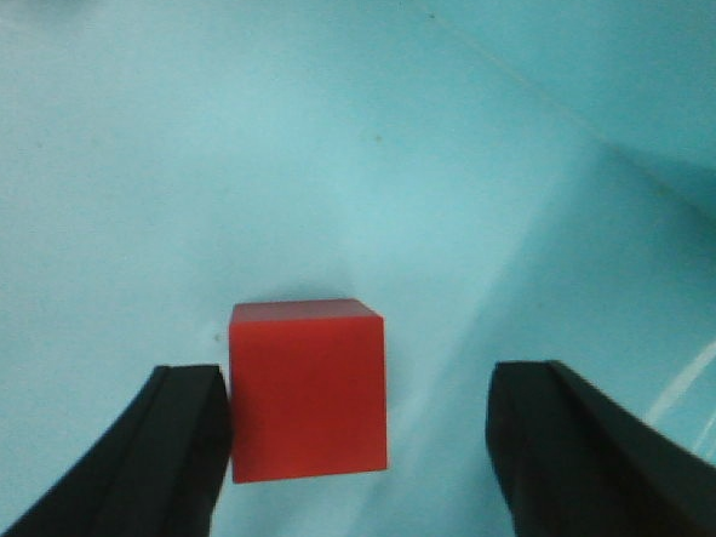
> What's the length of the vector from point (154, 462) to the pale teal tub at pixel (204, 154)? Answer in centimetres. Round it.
11 centimetres.
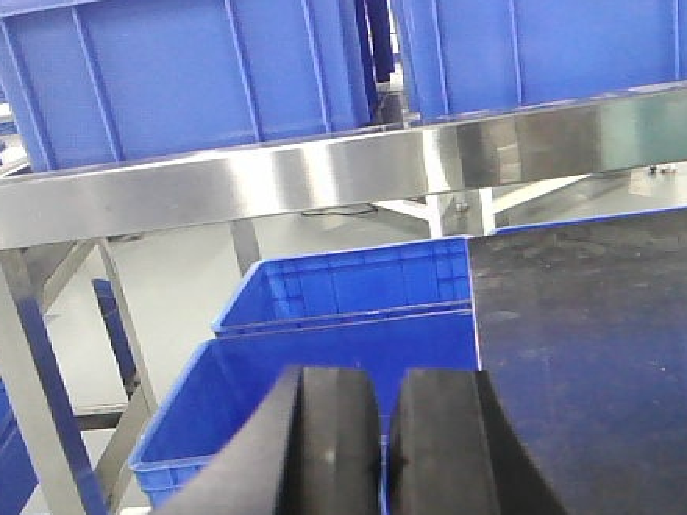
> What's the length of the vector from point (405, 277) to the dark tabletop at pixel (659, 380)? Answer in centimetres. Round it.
112 centimetres.
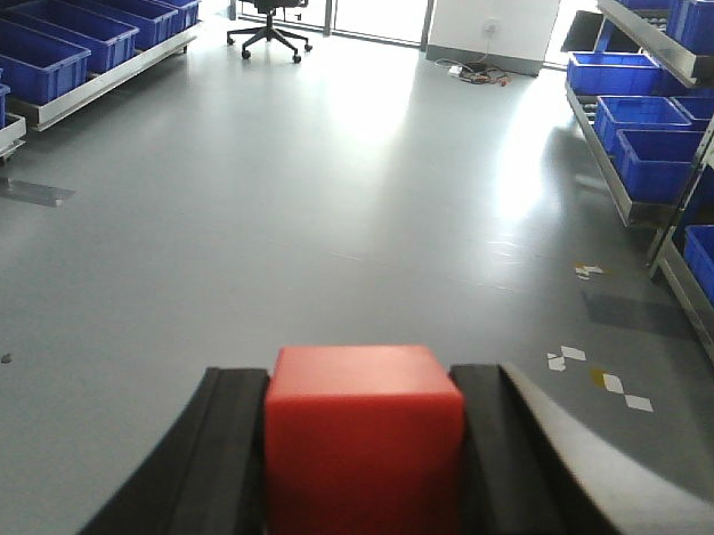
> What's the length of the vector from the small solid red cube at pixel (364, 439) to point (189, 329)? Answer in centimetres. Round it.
160 centimetres.
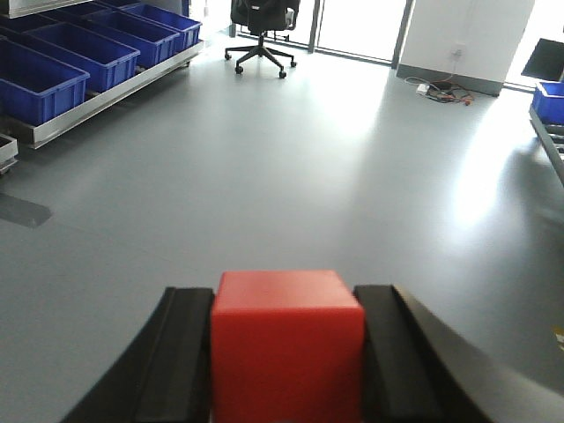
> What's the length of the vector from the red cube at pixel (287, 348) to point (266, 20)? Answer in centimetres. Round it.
353 centimetres.
